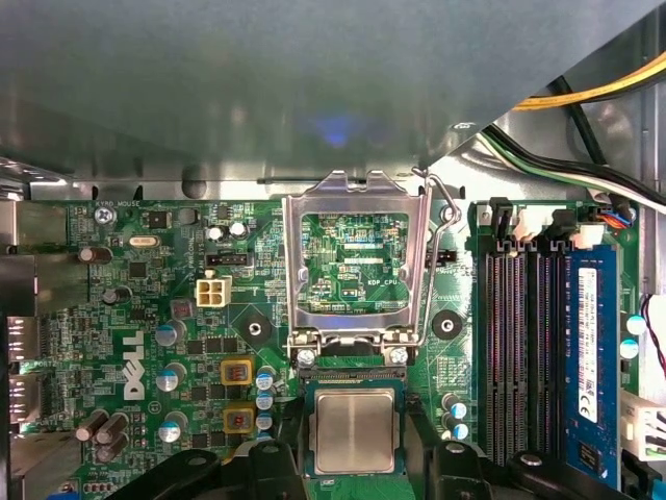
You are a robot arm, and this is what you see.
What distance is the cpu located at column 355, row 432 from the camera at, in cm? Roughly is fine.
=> 15 centimetres
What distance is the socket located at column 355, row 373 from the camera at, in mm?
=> 154 millimetres
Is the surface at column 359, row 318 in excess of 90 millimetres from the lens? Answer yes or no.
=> yes
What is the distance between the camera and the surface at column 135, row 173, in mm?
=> 147 millimetres
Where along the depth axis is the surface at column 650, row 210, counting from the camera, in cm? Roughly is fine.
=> 17 centimetres
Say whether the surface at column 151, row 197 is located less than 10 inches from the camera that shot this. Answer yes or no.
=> yes
